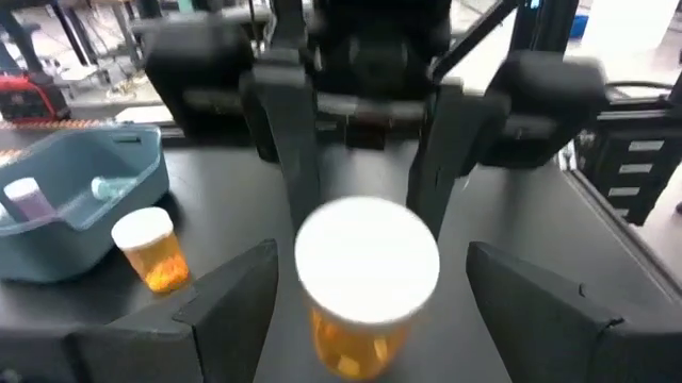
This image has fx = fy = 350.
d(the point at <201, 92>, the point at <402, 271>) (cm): 11.5
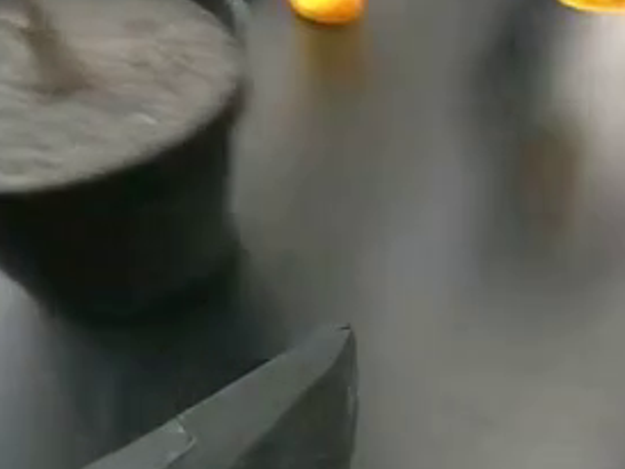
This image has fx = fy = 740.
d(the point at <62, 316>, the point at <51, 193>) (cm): 10.2
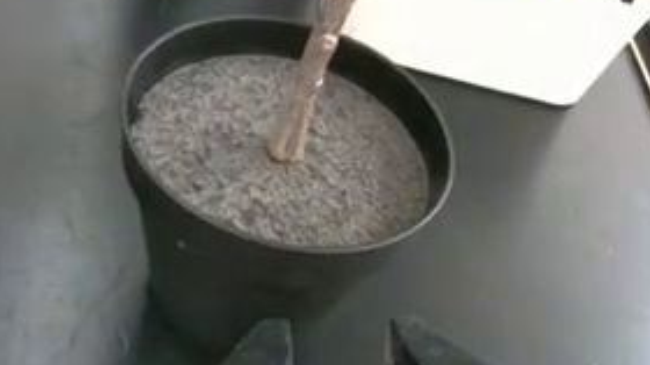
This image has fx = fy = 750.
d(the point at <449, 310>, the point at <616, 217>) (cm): 14.1
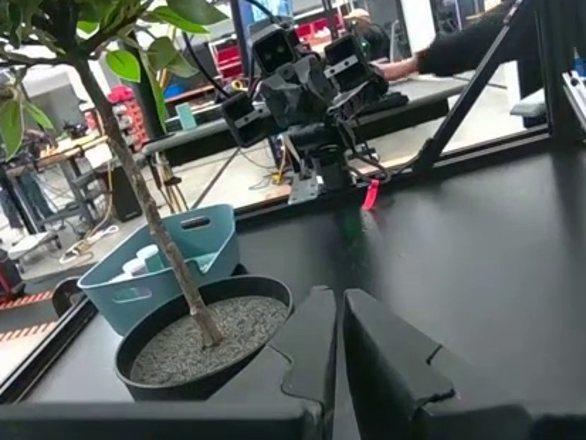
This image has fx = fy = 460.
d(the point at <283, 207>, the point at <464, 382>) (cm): 53.8
